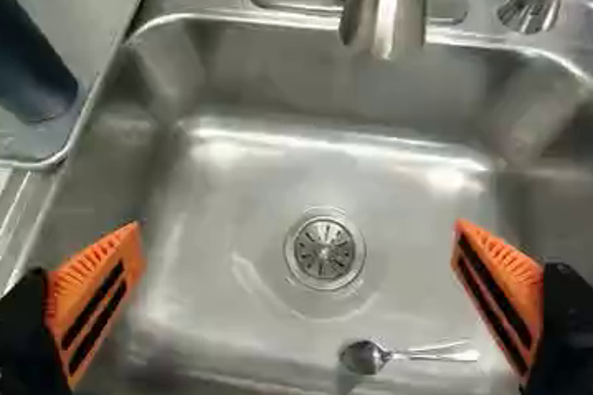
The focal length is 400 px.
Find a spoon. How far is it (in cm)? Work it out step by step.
Location: (365, 357)
Edge pixels: (339, 356), (478, 356)
Size in pixels = 478 - 339 = 139 px
Actual size ≈ 17.2 cm
Depth = focal length * actual size / size in pixels = 400 * 17.2 / 139 = 49.5 cm
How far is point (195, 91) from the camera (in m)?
0.566
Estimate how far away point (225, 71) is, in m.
0.538
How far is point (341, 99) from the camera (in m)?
0.553
